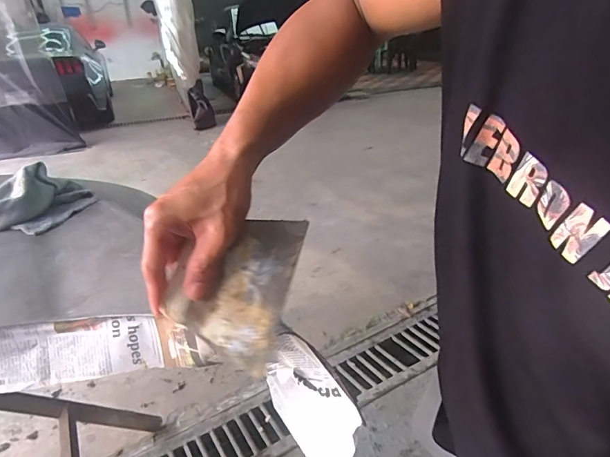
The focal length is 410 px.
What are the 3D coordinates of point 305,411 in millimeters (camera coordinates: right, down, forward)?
(-1, 192, 429)

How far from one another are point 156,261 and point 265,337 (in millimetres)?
111

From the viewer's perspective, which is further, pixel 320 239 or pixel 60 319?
pixel 320 239

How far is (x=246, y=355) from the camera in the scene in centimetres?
34.0

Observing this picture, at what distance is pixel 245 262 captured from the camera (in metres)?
0.357

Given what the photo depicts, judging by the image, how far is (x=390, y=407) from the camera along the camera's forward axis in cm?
138.7

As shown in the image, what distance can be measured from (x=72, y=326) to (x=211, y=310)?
19.1 centimetres

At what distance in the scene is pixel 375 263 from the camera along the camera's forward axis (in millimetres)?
2184

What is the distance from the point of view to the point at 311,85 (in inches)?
15.07

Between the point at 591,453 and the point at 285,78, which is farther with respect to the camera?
the point at 285,78

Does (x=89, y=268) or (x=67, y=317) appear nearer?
(x=67, y=317)

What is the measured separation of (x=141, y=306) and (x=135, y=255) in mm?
114

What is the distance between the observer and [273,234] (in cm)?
36.6

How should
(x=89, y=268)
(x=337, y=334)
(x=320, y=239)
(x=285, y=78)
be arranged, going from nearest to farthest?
1. (x=285, y=78)
2. (x=89, y=268)
3. (x=337, y=334)
4. (x=320, y=239)

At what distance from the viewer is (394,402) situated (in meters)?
1.401

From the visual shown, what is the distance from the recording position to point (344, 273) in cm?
211.9

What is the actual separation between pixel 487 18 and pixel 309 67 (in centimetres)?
15.8

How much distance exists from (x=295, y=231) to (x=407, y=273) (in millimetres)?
1803

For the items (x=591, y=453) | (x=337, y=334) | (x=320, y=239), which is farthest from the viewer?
(x=320, y=239)

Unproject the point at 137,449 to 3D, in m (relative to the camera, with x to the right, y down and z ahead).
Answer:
(-0.540, 0.714, 1.271)

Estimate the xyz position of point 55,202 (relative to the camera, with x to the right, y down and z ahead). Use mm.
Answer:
(-428, -44, 665)

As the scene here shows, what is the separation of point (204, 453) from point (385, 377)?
0.692 m

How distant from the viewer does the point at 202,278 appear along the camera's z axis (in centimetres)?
33.2
